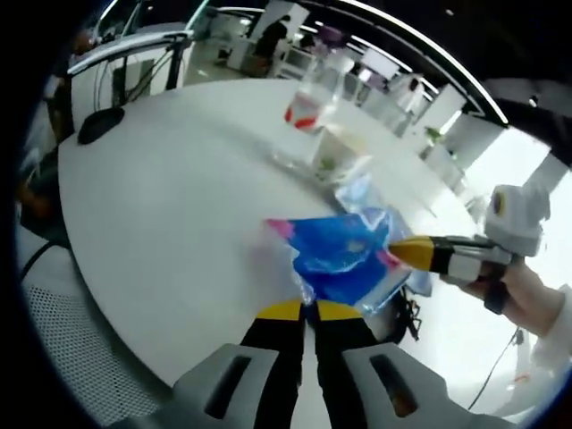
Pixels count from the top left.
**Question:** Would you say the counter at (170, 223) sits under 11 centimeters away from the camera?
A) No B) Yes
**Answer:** A) No

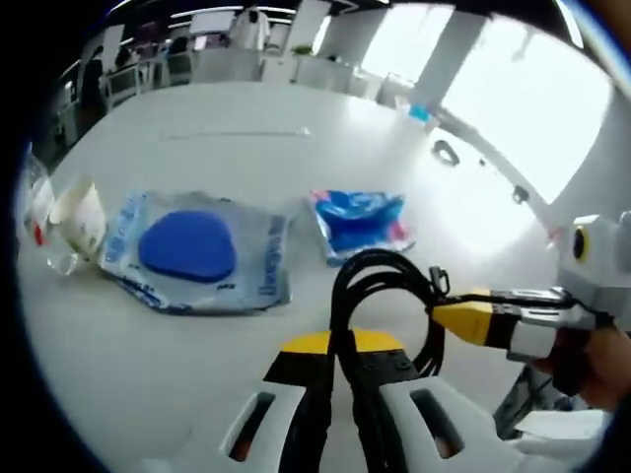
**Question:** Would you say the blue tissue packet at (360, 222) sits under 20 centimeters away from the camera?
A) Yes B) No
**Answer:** B) No

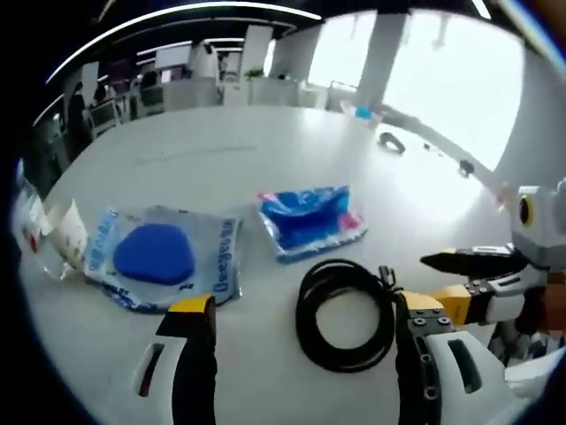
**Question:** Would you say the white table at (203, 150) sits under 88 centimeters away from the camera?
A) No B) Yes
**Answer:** B) Yes

